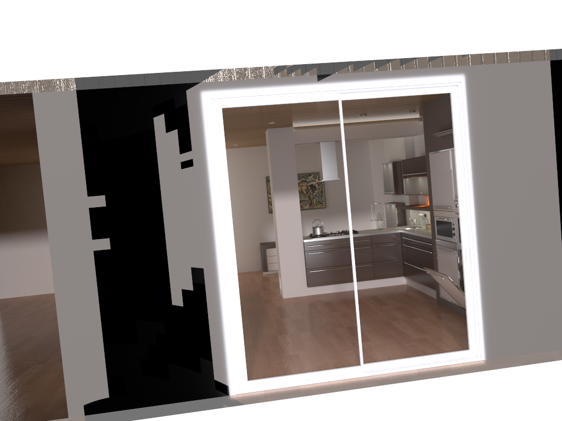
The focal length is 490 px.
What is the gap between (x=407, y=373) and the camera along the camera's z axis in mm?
4406

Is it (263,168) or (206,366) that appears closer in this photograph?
(206,366)

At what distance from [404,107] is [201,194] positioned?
12.2 ft

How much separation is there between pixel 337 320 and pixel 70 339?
3324 mm

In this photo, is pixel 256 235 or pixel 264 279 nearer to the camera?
pixel 264 279

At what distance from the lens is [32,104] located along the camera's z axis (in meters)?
4.39

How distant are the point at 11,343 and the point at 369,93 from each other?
5.66 meters

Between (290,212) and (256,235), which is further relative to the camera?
(256,235)

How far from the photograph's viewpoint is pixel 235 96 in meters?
4.14

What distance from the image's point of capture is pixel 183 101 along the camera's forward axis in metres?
4.09

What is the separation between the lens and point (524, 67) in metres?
4.44

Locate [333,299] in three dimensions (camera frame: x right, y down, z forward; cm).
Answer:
(80, 135, 738)

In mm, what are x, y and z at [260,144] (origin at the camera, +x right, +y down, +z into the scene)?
(-434, -1382, 10257)

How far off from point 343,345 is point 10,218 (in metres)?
7.93

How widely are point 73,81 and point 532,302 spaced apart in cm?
450

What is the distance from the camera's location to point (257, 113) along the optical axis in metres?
6.01

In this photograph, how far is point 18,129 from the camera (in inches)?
222

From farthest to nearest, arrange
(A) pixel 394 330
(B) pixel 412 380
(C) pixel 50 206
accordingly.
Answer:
(A) pixel 394 330, (B) pixel 412 380, (C) pixel 50 206

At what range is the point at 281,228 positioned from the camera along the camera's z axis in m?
7.71

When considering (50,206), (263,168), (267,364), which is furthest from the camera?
(263,168)

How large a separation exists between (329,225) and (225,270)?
6803mm

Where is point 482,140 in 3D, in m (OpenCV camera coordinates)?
(1.83, -0.64, 4.42)

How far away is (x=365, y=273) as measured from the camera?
7.82 metres
